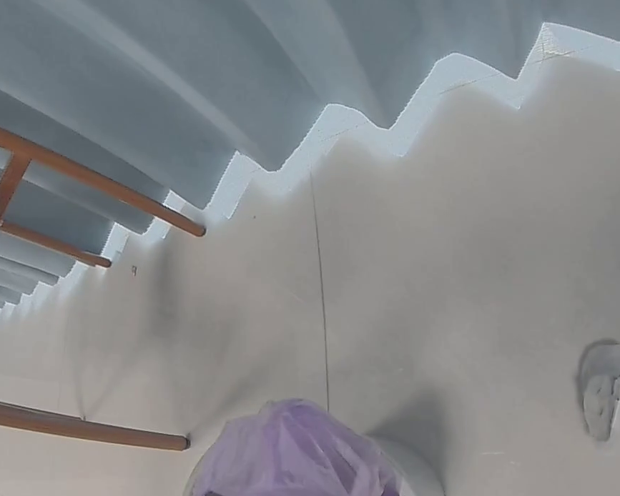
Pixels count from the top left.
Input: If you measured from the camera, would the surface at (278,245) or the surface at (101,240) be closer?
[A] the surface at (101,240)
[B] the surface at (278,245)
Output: [B]
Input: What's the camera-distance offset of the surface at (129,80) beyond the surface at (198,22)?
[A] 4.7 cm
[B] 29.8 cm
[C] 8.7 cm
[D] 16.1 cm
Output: [C]
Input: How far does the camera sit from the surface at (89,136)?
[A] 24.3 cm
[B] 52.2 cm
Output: [B]
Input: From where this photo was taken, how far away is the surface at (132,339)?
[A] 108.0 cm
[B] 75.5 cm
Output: [B]
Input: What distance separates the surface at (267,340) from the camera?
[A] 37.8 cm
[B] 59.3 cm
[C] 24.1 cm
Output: [B]
